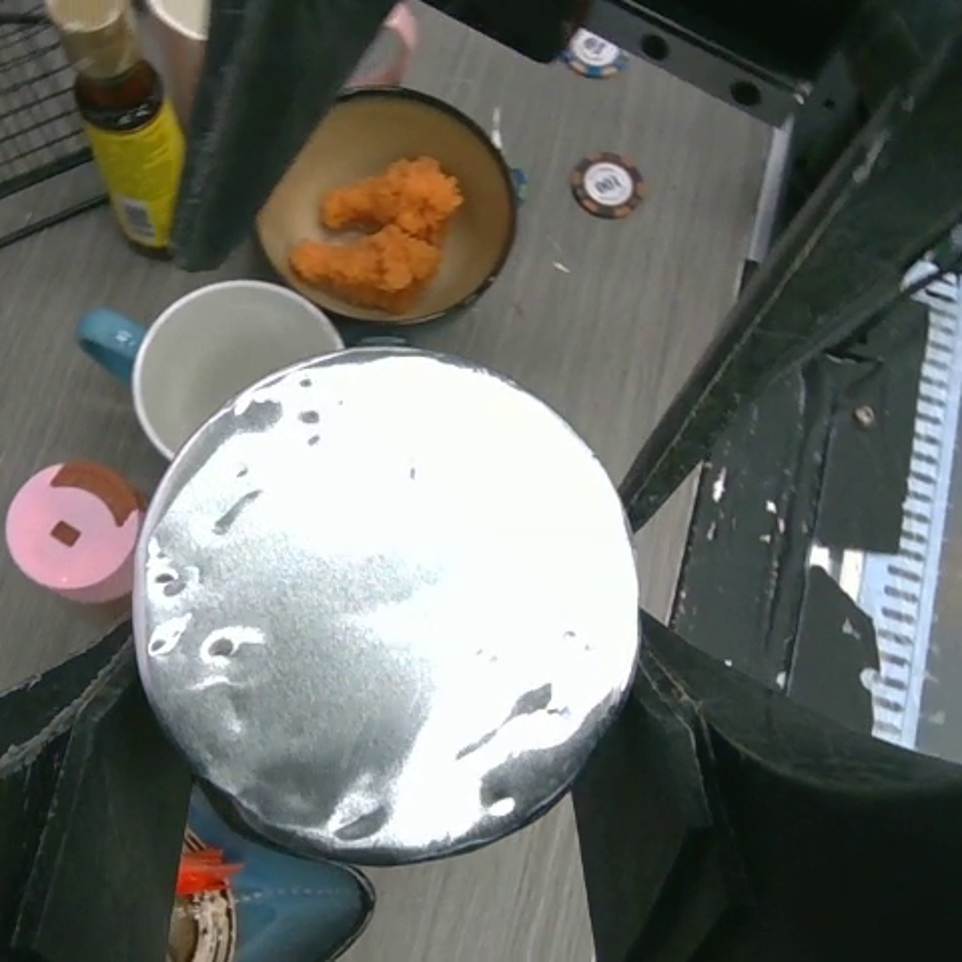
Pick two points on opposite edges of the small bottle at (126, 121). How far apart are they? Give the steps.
Physical span ≈ 3.7 cm
Endpoints: (86, 135), (172, 106)
Apparent span = sqrt((172 - 86)^2 + (135 - 106)^2) = 91 px
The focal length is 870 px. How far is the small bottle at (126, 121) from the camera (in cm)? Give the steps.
Depth = focal length * physical span / apparent span = 870 * 3.7 / 91 = 35.4 cm
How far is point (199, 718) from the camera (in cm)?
8.7
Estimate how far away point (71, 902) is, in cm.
7.2
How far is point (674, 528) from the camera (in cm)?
43.6
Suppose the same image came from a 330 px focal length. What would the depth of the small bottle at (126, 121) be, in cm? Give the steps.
Depth = focal length * physical span / apparent span = 330 * 3.7 / 91 = 13.4 cm
